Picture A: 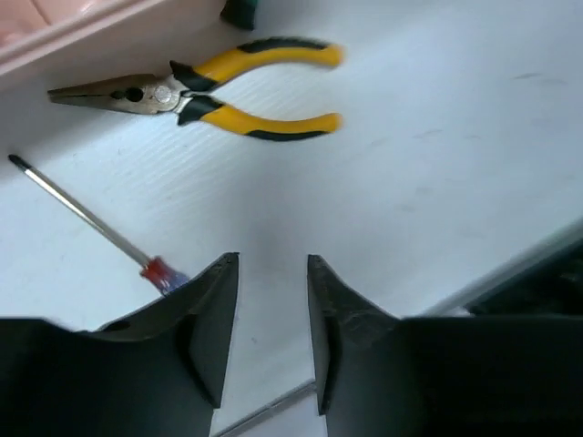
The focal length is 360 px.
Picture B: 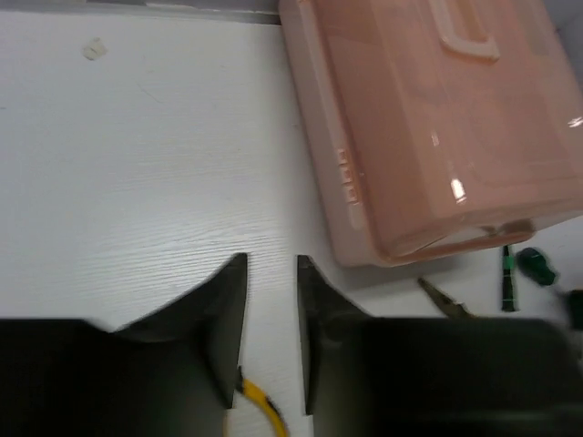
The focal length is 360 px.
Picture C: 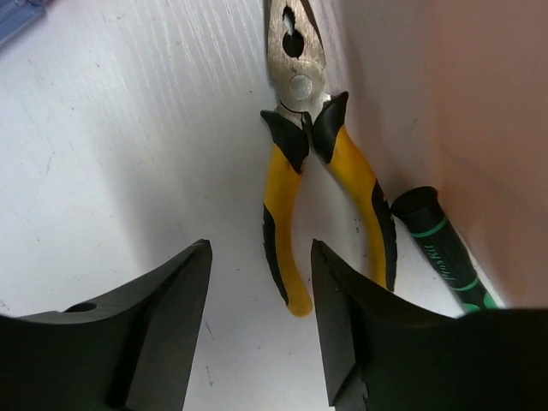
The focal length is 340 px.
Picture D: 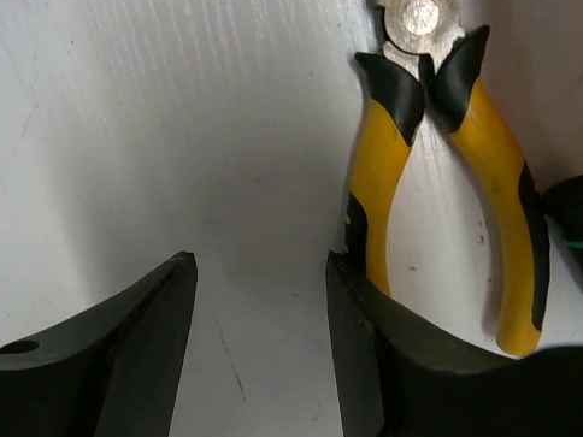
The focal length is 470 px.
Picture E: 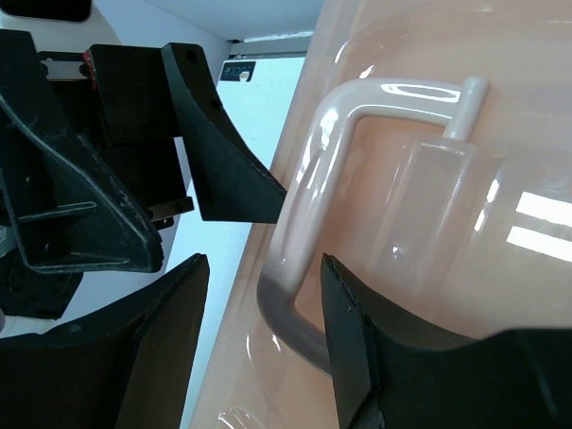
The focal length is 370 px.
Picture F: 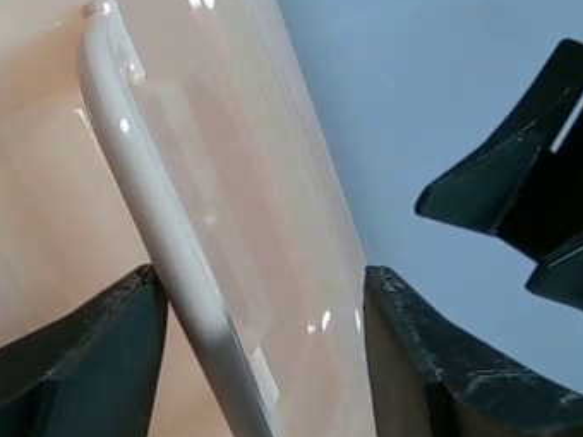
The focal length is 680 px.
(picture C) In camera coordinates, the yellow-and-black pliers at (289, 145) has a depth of 5 inches.
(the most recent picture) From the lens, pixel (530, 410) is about 3 inches away.
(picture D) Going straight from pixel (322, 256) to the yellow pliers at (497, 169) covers 2 inches.
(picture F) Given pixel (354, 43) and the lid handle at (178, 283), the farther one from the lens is pixel (354, 43).
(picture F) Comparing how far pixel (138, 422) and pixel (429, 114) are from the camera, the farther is pixel (429, 114).
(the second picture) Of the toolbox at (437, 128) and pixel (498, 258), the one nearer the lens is the toolbox at (437, 128).
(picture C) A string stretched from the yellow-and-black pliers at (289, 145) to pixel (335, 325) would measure 3 inches.
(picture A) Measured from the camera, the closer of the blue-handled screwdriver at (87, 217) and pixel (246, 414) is the blue-handled screwdriver at (87, 217).
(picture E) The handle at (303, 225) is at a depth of 6 inches.
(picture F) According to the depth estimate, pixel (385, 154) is 30 inches from the camera.
